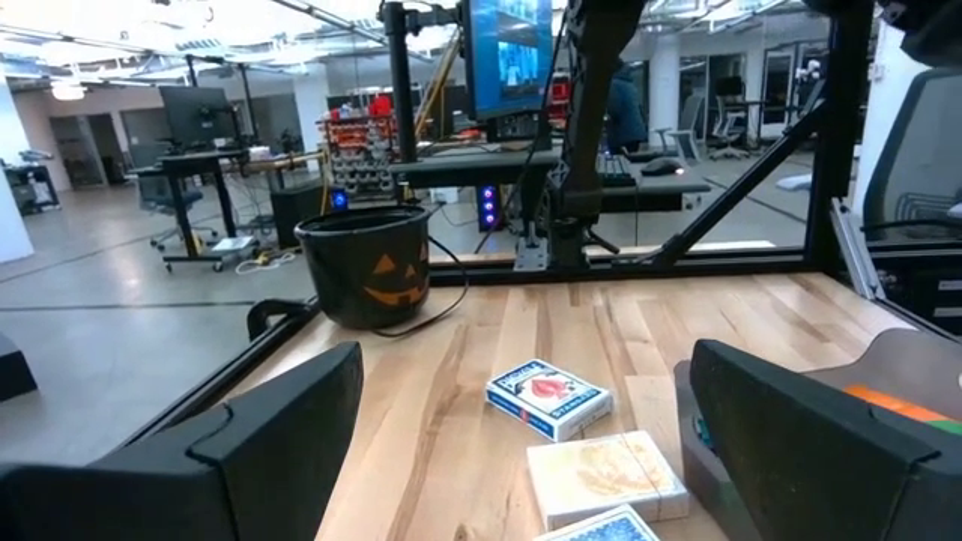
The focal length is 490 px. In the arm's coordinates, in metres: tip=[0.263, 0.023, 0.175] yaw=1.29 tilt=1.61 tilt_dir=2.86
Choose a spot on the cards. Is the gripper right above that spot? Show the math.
Cards: pixel (547, 398)
Going straight down, the gripper lands: below the picture
Gap right in the picture ≈ 0.024 m
Gap up in the picture ≈ 0.264 m
Picture right, in the arm's axes = (cos(yaw), sin(yaw)) = (cos(1.29), sin(1.29)) = (0.277, 0.961)
Picture up, in the arm's axes = (-sin(yaw), cos(yaw)) = (-0.961, 0.277)
Move = gap right · picture right + gap up · picture up = 0.024 · (0.277, 0.961) + 0.264 · (-0.961, 0.277) = (-0.247, 0.096) m
Target = tip + move = (0.263, 0.023) + (-0.247, 0.096) = (0.016, 0.119) m
Distance to move = √((-0.247)² + 0.096²) = 0.265 m
Lined up (within 0.02 m)? 0.265 ≥ 0.02, so no
